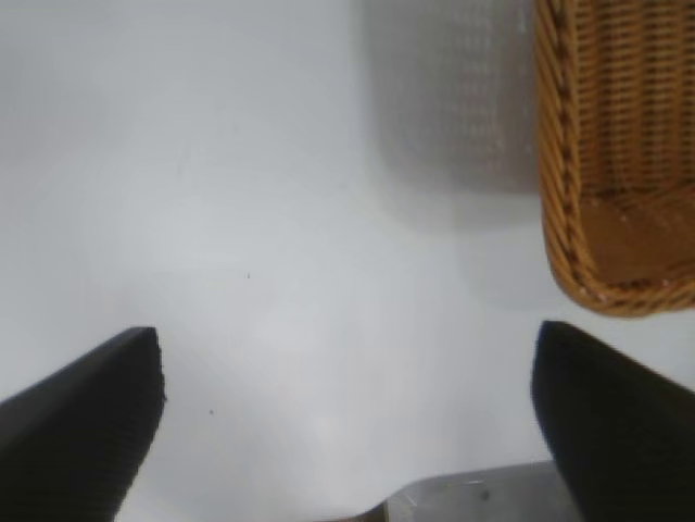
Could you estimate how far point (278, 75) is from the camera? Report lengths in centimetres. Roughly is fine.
The depth is 29 cm.
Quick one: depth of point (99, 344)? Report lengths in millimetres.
Roughly 329 mm.
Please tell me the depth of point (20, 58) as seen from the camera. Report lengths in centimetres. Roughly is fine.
Roughly 28 cm from the viewpoint.
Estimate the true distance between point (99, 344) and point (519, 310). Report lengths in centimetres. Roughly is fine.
It's about 25 cm.
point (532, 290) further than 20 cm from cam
Yep
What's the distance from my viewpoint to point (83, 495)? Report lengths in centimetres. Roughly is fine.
Close to 9 cm.
